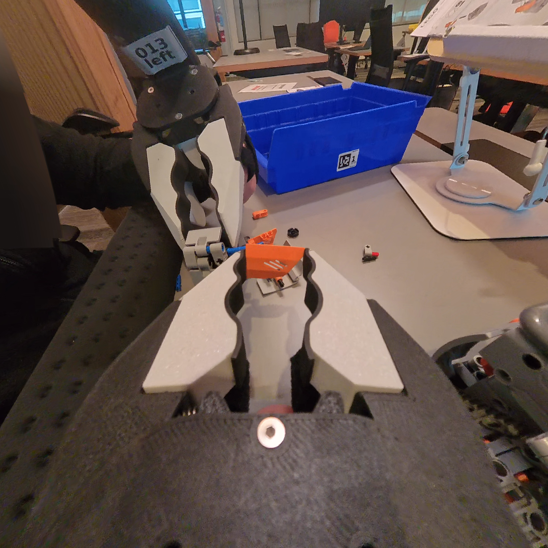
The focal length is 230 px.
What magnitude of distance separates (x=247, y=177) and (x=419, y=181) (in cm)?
33.6

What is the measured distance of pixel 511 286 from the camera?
0.237 metres

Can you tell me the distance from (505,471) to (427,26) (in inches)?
21.80

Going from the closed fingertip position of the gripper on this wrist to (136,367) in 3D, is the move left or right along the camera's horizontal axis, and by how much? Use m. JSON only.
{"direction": "left", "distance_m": 0.040}

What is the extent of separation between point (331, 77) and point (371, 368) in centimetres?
171.4

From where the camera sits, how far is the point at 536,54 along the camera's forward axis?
215mm

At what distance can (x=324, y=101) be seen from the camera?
1.668 ft

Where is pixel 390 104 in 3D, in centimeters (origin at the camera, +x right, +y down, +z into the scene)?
(22.4, -32.7, 44.3)

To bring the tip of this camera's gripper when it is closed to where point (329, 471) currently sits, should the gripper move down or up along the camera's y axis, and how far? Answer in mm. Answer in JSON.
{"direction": "down", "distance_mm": 53}

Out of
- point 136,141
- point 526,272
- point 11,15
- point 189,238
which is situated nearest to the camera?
point 189,238

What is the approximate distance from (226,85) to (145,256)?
0.200 metres

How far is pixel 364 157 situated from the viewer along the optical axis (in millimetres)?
411

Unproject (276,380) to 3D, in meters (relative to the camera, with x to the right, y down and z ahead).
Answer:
(0.002, 0.088, 0.191)

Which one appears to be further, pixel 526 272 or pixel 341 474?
pixel 526 272

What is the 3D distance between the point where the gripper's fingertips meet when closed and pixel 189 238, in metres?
0.061

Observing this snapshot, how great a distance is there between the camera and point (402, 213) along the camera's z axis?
33.9cm

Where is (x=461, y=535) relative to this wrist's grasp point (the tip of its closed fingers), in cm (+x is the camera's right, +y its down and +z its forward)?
(3.0, 5.7, -11.5)

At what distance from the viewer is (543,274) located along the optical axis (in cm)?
24.5

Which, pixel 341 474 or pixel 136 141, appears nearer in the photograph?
pixel 341 474

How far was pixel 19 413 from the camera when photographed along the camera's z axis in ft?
0.550

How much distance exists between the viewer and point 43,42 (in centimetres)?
44.7

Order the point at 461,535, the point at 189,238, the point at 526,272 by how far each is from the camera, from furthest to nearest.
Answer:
the point at 526,272
the point at 189,238
the point at 461,535

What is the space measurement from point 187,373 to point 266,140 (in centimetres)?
55.1

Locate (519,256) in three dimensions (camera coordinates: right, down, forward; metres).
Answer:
(0.284, -0.021, 0.266)

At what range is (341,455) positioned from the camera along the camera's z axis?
4.6 centimetres

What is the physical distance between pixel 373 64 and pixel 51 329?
10.265 ft

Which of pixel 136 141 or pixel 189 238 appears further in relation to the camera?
pixel 136 141
